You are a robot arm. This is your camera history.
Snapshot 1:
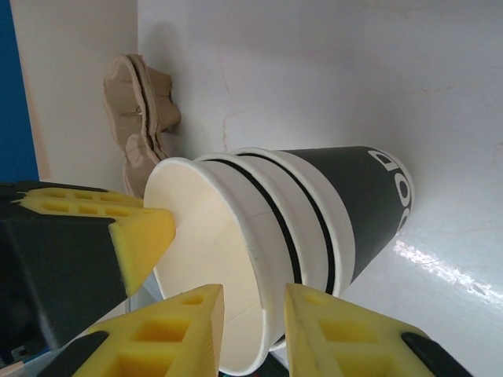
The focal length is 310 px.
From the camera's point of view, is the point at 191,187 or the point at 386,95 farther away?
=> the point at 386,95
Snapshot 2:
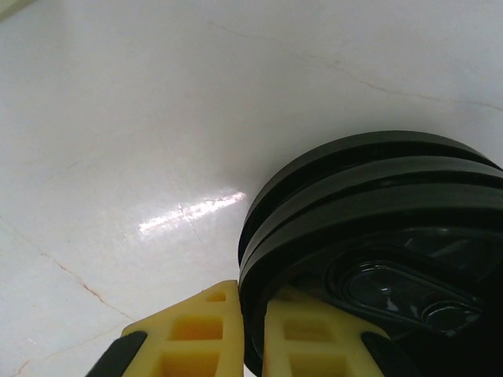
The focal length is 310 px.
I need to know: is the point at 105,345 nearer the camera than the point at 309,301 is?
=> no
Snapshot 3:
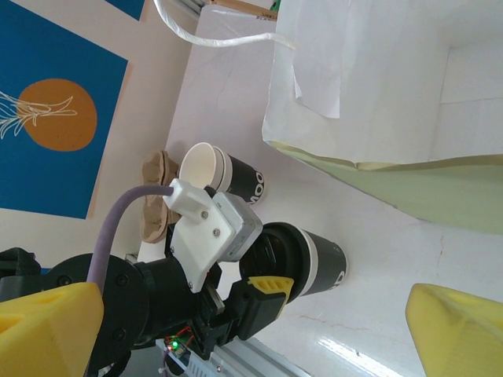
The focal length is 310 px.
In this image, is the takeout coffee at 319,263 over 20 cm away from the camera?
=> yes
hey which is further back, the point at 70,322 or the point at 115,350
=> the point at 115,350
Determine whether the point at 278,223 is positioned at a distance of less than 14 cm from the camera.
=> no
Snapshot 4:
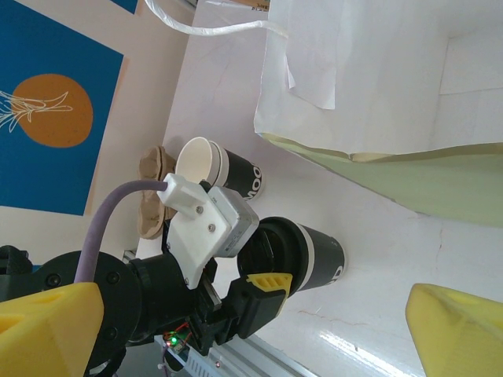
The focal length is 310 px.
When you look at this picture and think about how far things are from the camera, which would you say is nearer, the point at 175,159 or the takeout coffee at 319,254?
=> the takeout coffee at 319,254
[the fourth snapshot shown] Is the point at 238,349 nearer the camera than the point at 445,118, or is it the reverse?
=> the point at 445,118
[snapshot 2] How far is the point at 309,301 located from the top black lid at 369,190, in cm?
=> 3.2 cm
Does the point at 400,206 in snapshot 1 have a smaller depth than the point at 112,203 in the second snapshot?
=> no
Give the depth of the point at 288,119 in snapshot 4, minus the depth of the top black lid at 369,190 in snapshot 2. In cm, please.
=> 10.6 cm
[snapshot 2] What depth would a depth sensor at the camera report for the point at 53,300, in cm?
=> 15.2 cm
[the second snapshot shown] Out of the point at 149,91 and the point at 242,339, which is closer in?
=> the point at 242,339
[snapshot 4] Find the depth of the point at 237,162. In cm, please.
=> 46.6 cm
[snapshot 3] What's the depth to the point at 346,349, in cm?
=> 37.3 cm
